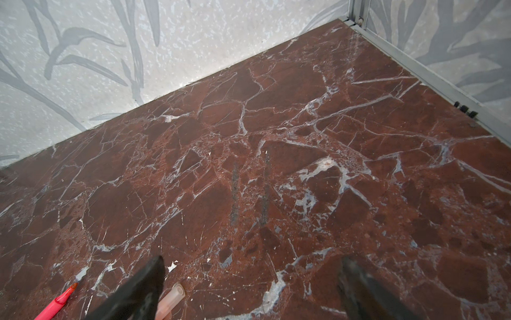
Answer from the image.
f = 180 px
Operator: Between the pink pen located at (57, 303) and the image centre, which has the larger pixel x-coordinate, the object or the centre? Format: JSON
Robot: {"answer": "the centre"}
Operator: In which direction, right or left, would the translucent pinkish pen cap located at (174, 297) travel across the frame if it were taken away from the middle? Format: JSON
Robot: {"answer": "left"}
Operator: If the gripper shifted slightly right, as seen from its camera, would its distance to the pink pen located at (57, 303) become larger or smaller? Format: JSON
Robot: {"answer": "larger"}
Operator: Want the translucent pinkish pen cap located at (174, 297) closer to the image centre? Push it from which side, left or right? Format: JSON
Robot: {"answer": "left"}
